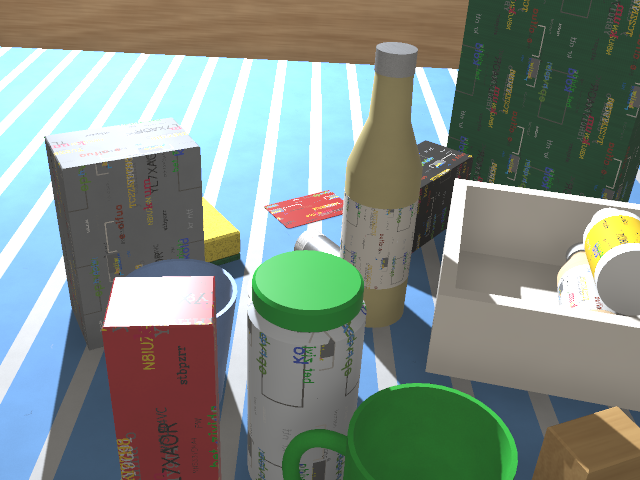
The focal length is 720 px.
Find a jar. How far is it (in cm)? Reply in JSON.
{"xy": [302, 359], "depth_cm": 38.9}
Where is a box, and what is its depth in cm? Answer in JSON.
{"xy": [123, 207], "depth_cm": 52.5}
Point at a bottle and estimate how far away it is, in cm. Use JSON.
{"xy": [615, 258], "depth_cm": 52.3}
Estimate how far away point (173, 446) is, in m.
0.344
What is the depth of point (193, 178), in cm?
54.1
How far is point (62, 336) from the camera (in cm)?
58.5
